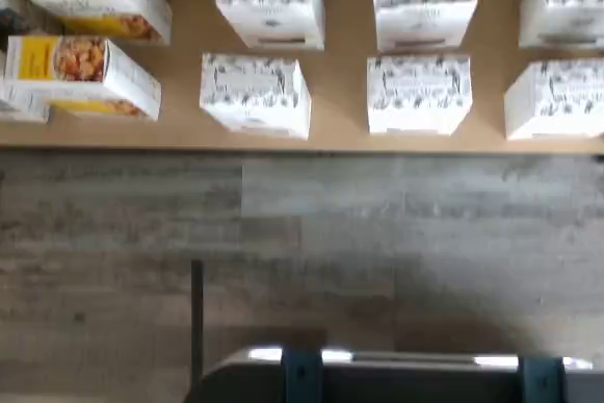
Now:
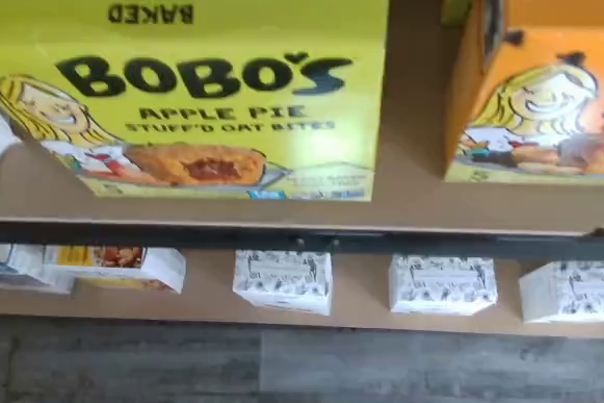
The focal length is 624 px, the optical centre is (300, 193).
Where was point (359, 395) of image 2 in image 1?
[339, 218]
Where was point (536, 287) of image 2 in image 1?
[518, 97]
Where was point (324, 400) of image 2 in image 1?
[306, 223]
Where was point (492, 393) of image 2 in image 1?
[472, 212]
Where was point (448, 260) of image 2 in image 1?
[423, 66]
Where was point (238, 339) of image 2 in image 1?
[220, 168]
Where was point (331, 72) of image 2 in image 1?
out of view
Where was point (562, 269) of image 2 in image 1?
[543, 70]
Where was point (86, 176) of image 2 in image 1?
out of view
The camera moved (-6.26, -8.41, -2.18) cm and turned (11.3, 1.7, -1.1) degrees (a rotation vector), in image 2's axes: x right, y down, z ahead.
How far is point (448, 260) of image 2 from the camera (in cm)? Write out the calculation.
In image 1: (423, 66)
Lens distortion: small
Without the rotation = (423, 66) rotated by (-11.3, -1.7, 1.1) degrees = (403, 193)
Disparity in y = 193 - 260 = -67 px
Pixels from centre = 193 - 193 = 0 px
Depth = (focal length * move down - pixels from centre * move ahead) / disparity = (624 * (-8.41) - 0 * (-2.18)) / (-67) = (-5247.84 - 0) / (-67) = -5247.84 / (-67) = 78.3 cm
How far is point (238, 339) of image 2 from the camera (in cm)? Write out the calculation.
In image 1: (220, 168)
Lens distortion: small
Without the rotation = (220, 168) rotated by (-11.3, -1.7, 1.1) degrees = (199, 290)
Disparity in y = 290 - 339 = -49 px
Pixels from centre = 290 - 193 = 97 px
Depth = (focal length * move down - pixels from centre * move ahead) / disparity = (624 * (-8.41) - 97 * (-2.18)) / (-49) = (-5247.84 - (-211.46)) / (-49) = -5036.38 / (-49) = 102.8 cm
